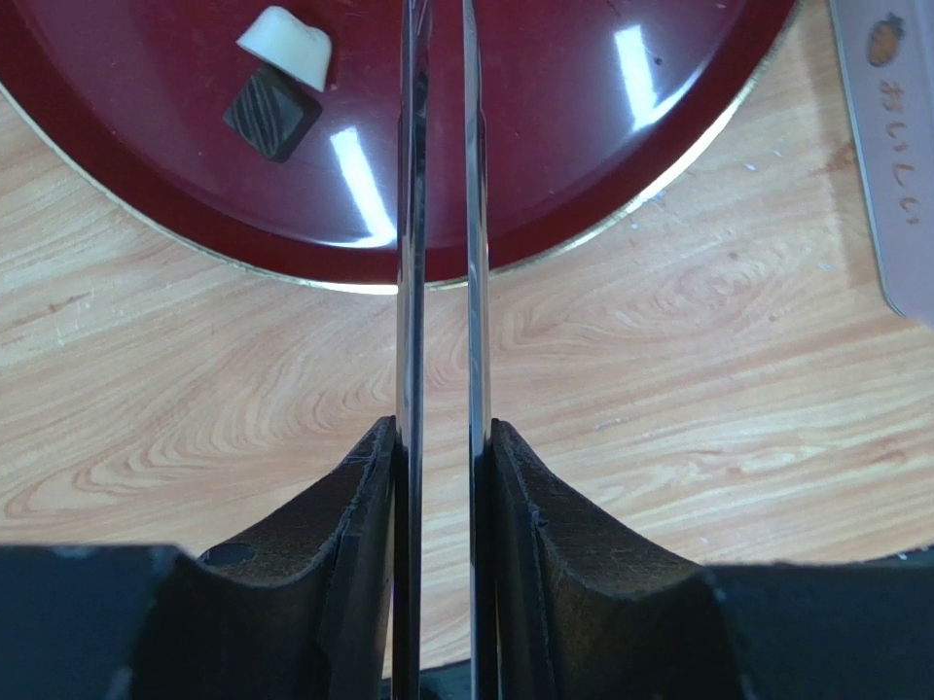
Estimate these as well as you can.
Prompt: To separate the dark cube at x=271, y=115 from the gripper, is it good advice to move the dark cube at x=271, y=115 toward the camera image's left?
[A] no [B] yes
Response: B

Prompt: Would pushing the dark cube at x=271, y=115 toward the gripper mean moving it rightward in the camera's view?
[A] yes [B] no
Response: A

